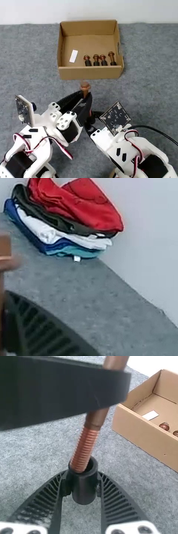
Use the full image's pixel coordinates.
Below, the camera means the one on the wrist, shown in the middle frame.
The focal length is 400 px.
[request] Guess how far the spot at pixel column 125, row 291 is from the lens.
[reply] 74.7 centimeters
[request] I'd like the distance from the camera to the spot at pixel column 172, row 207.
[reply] 72.4 centimeters
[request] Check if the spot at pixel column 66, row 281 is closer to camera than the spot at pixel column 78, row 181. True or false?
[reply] true
